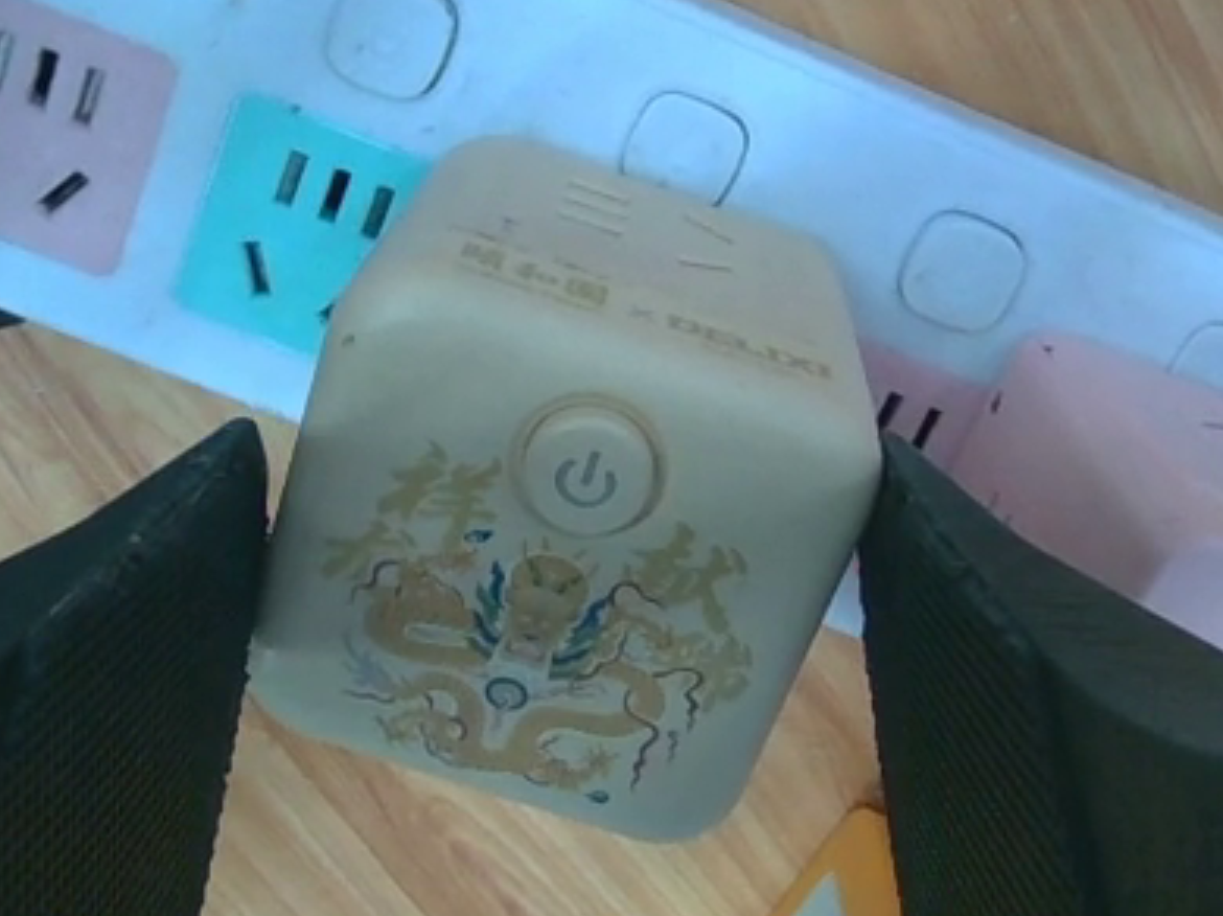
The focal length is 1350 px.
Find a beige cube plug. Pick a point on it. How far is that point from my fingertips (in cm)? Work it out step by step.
Where the fingertips would meet: at (560, 455), depth: about 14.9 cm
Beige cube plug: at (584, 443), depth: about 12.5 cm
Forward = object depth - fingertip depth = 12.5 - 14.9 = -2.4 cm
Right of the fingertips: about 0.3 cm
Down from the fingertips: about -0.4 cm
Straight-line distance = sqrt(forward^2 + right^2 + down^2) = sqrt((-2.4)^2 + 0.3^2 + (-0.4)^2) = 2.5 cm
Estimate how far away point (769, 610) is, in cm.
13.0
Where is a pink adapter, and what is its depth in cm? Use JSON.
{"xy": [1205, 503], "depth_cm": 14.1}
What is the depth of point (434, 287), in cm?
12.4
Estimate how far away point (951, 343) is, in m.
0.19
